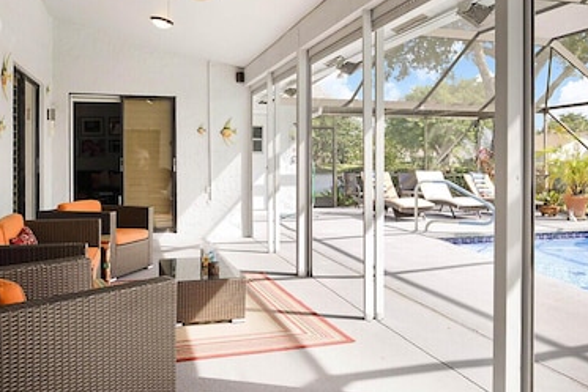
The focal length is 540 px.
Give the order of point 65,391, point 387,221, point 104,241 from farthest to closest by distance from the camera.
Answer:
point 387,221
point 104,241
point 65,391

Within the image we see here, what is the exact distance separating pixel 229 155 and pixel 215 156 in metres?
0.22

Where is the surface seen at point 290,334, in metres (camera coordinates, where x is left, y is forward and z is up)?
(0.02, 3.64, -0.91)

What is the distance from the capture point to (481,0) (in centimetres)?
337

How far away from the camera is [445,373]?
3.00 m

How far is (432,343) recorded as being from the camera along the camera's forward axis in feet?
11.5

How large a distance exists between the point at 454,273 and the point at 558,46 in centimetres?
236

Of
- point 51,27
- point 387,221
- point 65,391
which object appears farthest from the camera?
point 387,221

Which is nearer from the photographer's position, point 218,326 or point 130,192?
point 218,326

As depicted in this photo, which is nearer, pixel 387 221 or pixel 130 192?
pixel 130 192

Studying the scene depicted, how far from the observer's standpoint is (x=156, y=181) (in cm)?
809

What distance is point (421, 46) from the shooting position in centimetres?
1130

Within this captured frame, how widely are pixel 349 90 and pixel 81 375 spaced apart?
1012 cm

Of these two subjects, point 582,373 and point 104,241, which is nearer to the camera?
point 582,373

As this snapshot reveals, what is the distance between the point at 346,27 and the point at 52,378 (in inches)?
138

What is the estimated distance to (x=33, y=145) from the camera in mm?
6346

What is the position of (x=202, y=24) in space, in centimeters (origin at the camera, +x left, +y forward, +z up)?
(106, 614, 199)

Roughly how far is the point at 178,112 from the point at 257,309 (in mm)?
4422

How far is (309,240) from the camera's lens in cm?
542

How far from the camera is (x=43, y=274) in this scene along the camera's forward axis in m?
2.58

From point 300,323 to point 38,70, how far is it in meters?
4.56

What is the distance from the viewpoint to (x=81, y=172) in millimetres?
10080

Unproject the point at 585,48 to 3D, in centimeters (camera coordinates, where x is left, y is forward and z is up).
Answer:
(-276, 500, 141)
